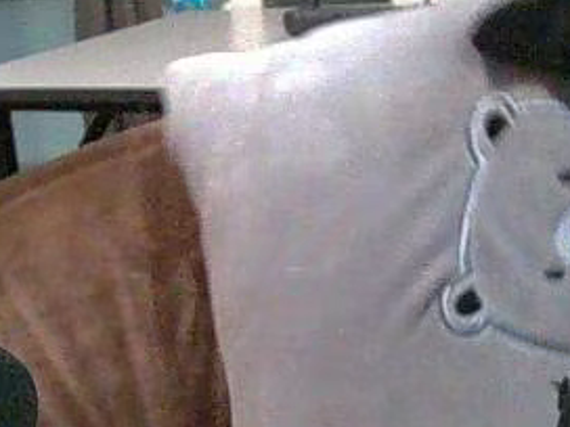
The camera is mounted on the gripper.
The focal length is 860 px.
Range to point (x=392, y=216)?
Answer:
0.301 m.
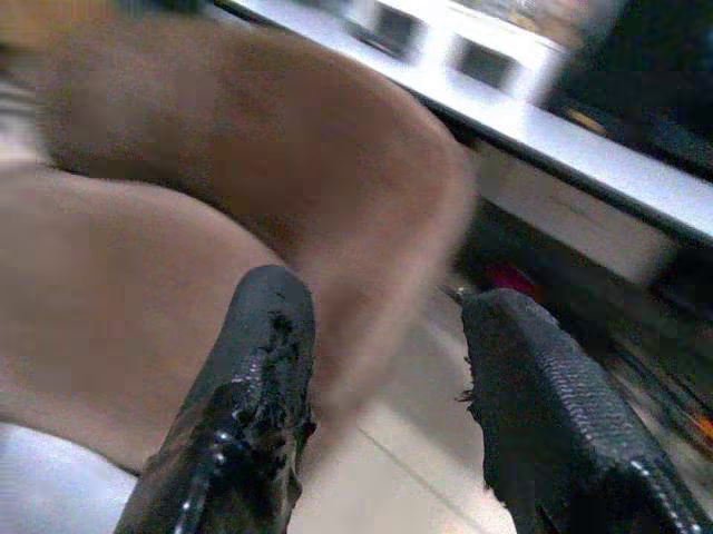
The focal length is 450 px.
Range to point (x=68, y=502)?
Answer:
0.439 m.
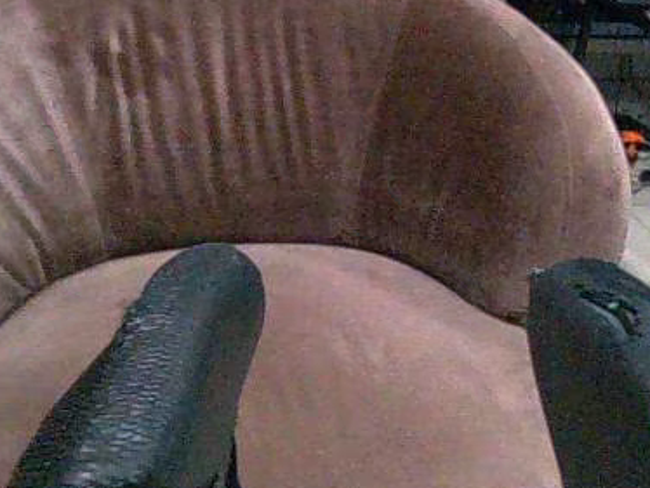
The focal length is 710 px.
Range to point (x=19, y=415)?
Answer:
0.621 m.
